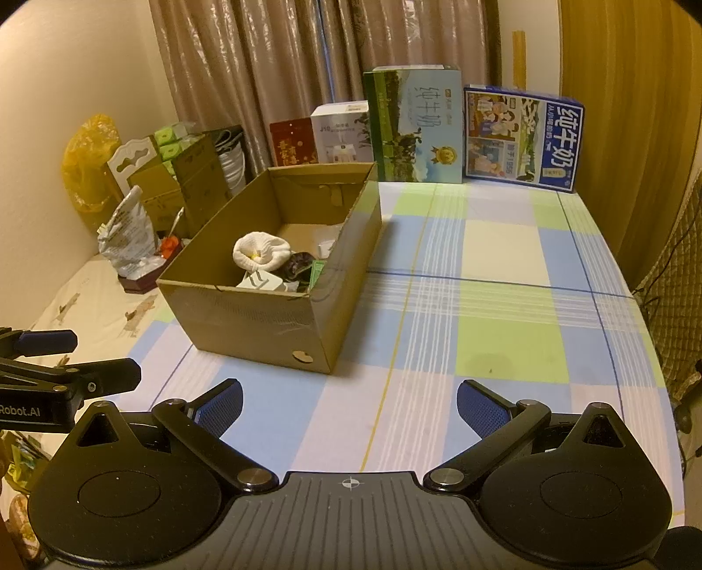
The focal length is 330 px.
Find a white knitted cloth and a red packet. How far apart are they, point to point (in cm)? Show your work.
White knitted cloth: at (259, 250), depth ≈ 47.3 cm
Red packet: at (293, 137), depth ≈ 70.1 cm
Difference across the image ≈ 31.5 cm
Depth difference = 70.1 - 47.3 = 22.8 cm
Distance = √(difference across the image² + depth difference²) = √(31.5² + 22.8²) = 38.9 cm
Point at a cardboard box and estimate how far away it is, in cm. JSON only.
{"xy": [274, 327], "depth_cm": 33.9}
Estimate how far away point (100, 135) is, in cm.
106.3
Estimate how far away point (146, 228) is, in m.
1.083
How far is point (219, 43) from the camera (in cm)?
122.8
